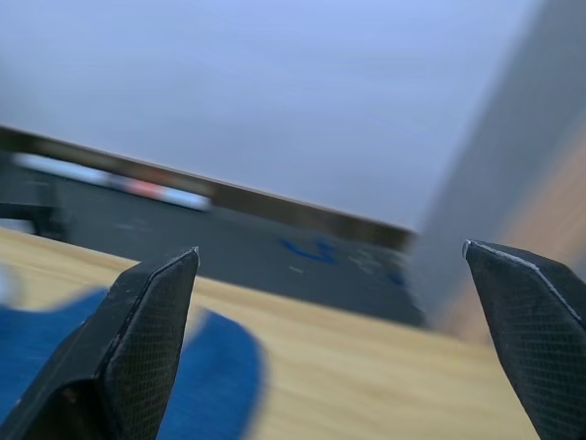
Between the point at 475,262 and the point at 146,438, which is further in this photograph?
the point at 475,262

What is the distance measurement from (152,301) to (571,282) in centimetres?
8.0

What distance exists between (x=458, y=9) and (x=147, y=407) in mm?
960

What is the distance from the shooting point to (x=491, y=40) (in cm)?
83.4

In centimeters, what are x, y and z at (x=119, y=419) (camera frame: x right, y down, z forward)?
(-2.8, 3.2, 6.2)

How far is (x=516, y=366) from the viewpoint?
0.080 m

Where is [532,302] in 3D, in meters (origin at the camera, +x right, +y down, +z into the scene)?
(0.047, 0.016, 0.074)

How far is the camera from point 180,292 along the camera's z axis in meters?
0.090

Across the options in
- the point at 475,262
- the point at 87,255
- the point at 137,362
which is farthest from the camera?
the point at 87,255

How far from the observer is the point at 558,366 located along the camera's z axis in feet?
0.216

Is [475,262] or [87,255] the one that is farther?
[87,255]

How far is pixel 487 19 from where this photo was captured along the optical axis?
810 mm

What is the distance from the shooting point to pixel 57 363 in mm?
59

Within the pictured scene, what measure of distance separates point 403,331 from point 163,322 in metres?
0.231

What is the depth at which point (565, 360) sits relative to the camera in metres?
0.064

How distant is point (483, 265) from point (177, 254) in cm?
7.7

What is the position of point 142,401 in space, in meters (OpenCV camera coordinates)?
(-0.027, 0.032, 0.069)

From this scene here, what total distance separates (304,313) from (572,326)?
22.5 centimetres

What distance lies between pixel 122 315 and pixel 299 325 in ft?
0.712

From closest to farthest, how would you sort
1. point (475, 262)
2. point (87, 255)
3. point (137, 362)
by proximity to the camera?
1. point (137, 362)
2. point (475, 262)
3. point (87, 255)

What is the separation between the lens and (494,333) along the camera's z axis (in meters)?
0.091

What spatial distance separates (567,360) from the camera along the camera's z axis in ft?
0.209

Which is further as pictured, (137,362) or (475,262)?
(475,262)
